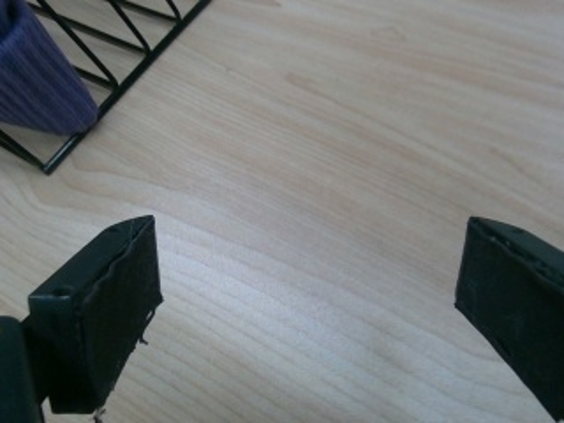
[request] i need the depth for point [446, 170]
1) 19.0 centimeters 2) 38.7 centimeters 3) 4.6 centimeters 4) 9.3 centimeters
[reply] 1
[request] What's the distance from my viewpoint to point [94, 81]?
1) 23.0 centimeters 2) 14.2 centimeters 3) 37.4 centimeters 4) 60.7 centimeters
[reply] 1
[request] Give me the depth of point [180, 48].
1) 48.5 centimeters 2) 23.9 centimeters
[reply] 2
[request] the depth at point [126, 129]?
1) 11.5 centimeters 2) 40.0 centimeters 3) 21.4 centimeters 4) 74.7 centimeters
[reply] 3
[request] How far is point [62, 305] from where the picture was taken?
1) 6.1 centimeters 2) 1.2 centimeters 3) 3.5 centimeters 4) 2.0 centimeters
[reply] 1
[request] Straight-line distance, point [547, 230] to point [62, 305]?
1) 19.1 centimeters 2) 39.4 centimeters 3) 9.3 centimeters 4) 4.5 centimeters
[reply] 1
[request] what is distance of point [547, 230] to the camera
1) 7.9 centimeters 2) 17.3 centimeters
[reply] 2
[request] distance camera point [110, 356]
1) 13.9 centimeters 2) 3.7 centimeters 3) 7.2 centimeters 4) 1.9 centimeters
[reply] 3
